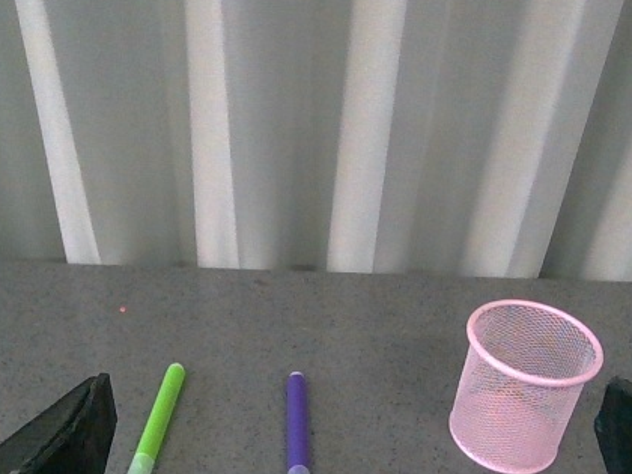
Physically, the cup is about 12.9 cm in length.
The estimated depth of the cup from the camera is 46.2 cm.
